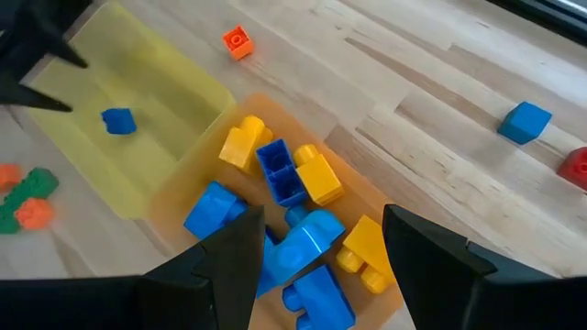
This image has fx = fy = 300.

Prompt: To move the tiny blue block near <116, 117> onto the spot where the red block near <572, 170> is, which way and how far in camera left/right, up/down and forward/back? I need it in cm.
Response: Right by 52.4 cm; down by 7.0 cm; back by 10.1 cm.

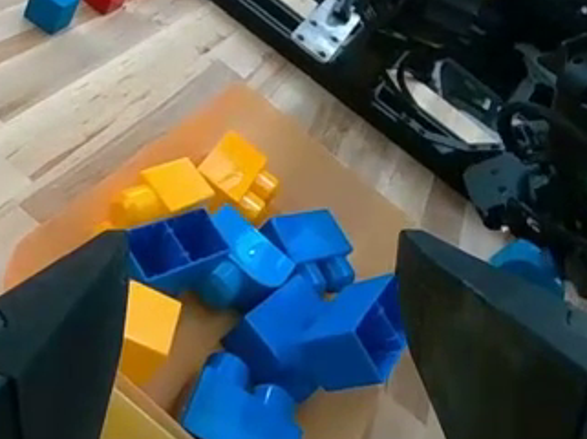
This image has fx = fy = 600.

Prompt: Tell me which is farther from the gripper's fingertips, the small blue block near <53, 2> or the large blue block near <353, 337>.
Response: The small blue block.

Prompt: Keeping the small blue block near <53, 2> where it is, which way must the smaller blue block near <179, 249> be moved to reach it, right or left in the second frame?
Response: Left.

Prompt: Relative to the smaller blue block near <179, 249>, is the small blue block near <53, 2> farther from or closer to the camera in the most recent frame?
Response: Farther.

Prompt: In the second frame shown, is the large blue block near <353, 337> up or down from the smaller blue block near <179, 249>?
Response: Down.

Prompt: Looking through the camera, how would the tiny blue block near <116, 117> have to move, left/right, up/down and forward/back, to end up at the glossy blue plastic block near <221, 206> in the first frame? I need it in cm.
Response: Right by 15.8 cm; down by 11.2 cm; back by 5.9 cm.

